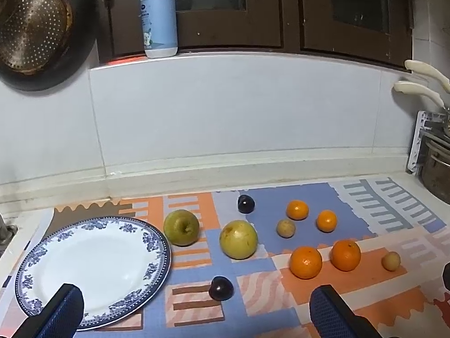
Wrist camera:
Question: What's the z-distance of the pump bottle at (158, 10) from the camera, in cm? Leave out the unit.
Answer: 36.8

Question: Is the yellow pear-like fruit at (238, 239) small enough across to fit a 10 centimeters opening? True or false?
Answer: True

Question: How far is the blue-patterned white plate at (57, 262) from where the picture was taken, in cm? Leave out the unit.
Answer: 35.2

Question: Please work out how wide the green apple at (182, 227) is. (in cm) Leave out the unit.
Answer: 5.0

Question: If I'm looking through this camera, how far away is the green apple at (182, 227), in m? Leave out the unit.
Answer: 0.362

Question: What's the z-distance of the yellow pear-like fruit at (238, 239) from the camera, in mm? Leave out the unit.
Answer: 330

